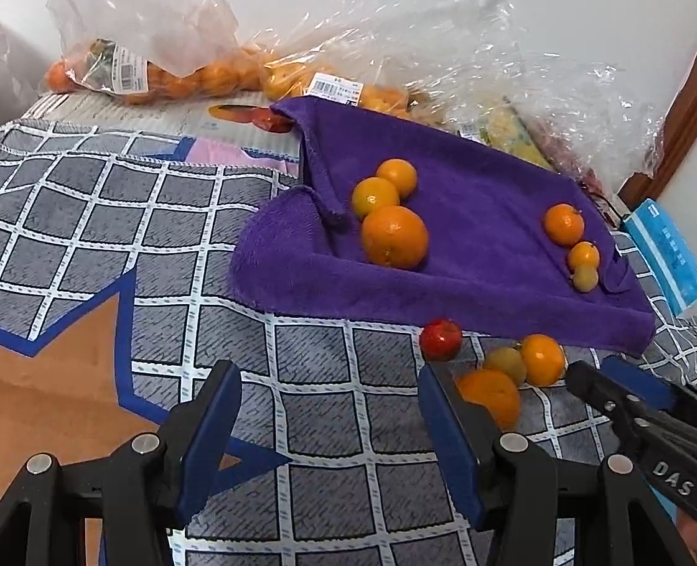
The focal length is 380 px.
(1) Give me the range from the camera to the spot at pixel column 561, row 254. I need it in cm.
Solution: 33.2 cm
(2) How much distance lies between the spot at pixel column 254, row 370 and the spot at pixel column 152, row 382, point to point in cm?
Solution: 4.8 cm
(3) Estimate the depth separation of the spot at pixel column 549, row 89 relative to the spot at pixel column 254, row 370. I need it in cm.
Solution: 19.4 cm
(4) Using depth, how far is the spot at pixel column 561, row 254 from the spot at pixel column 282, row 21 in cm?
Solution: 40.8 cm
